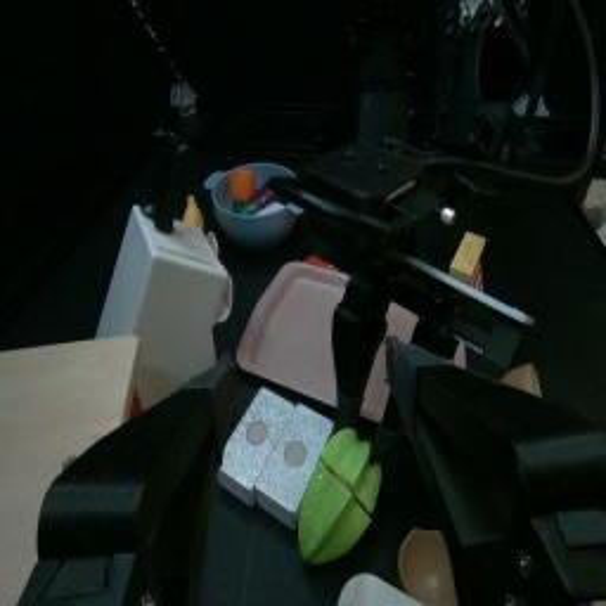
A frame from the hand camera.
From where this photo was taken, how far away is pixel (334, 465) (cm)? 28.4
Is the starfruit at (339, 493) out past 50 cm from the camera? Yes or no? No
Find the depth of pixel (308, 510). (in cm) 28.5
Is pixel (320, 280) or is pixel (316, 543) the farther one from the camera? pixel (320, 280)
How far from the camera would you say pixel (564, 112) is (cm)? 77.4
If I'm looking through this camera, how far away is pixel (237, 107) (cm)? 94.5
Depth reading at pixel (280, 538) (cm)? 31.5
